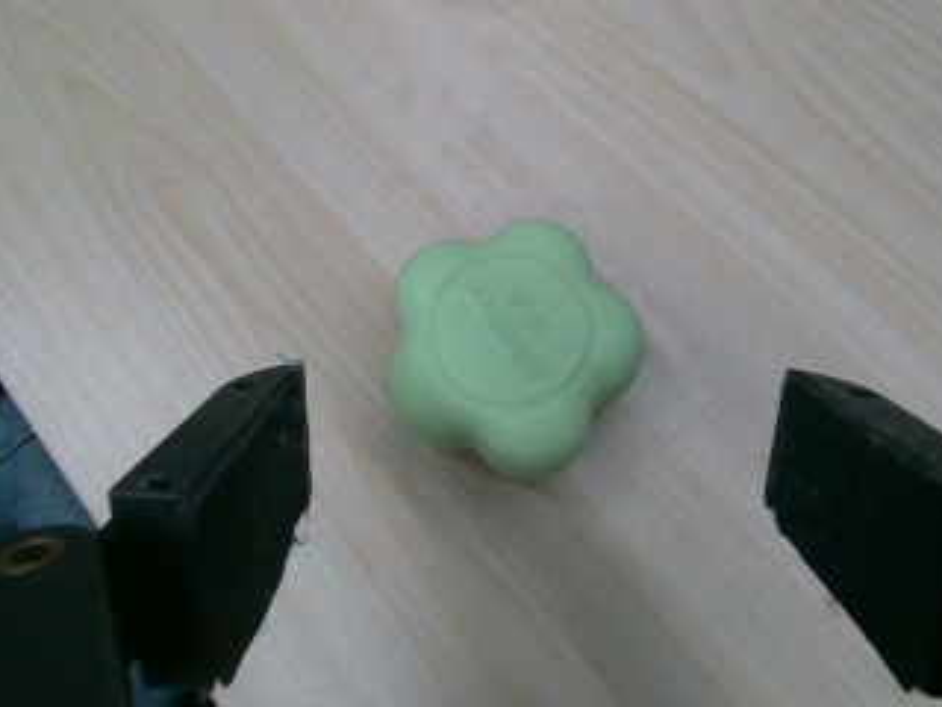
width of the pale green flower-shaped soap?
0.06 m
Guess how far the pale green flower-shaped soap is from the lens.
0.15 m
